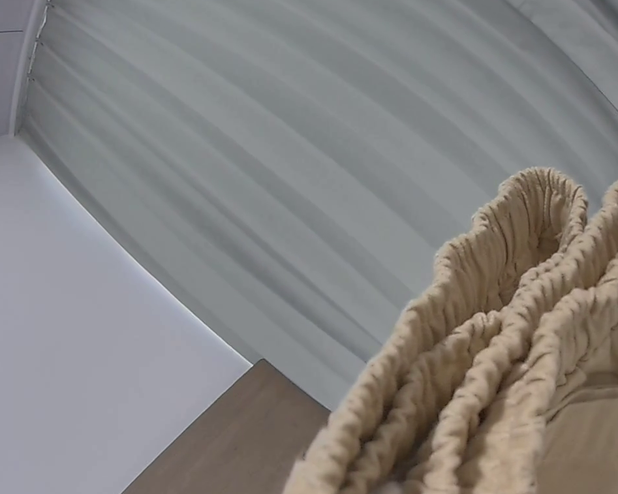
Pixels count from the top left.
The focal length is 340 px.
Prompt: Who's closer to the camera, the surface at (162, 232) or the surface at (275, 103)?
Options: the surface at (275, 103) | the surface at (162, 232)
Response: the surface at (275, 103)

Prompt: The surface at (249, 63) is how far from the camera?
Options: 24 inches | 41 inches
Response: 41 inches

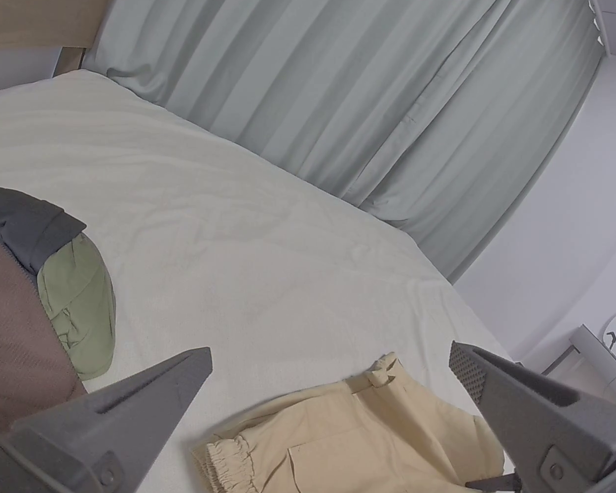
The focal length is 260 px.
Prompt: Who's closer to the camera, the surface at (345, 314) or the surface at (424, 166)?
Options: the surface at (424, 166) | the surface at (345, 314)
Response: the surface at (345, 314)

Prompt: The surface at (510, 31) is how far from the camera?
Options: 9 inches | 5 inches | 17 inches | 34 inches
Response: 34 inches

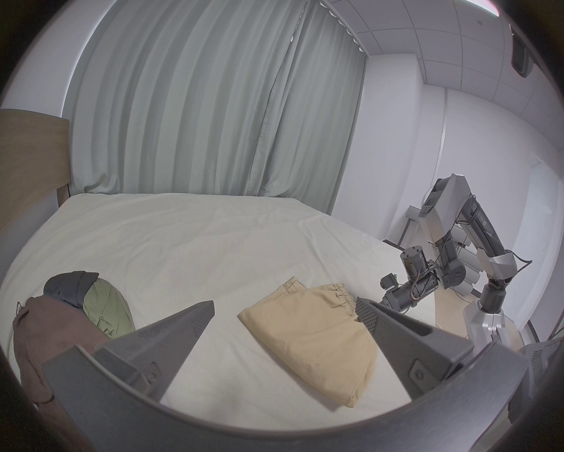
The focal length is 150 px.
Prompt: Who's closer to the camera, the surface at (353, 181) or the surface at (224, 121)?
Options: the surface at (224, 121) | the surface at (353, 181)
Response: the surface at (224, 121)

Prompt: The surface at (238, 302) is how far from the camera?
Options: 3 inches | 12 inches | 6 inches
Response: 12 inches

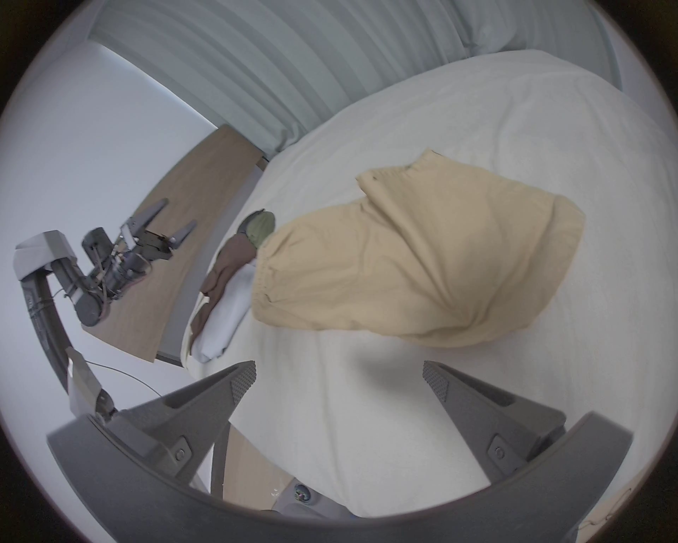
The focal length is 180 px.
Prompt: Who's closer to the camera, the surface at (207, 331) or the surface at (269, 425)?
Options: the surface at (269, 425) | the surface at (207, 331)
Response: the surface at (269, 425)

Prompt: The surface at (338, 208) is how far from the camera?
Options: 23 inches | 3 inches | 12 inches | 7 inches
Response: 12 inches

